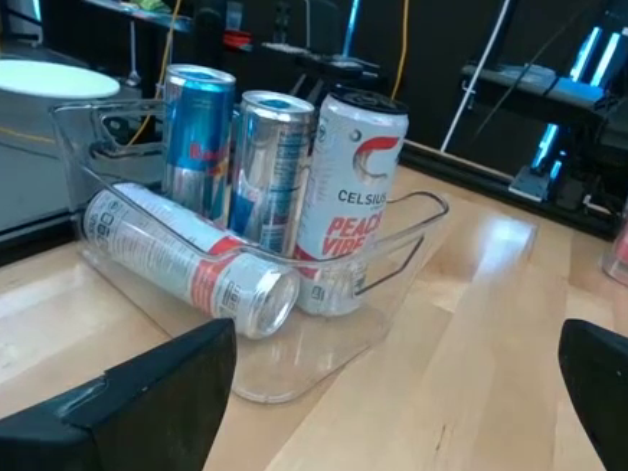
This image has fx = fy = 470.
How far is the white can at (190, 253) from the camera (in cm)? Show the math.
Physical span ≈ 5.3 cm
Opposite edges: (170, 291), (209, 222)
Span in pixels = √((209 − 170)² + (291 − 222)²) = 79 px
Distance from the camera = focal length × physical span ÷ span in pixels = 470 × 5.3 ÷ 79 = 31.5 cm
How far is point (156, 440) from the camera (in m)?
0.07
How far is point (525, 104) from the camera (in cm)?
100.0
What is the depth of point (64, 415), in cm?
6.2
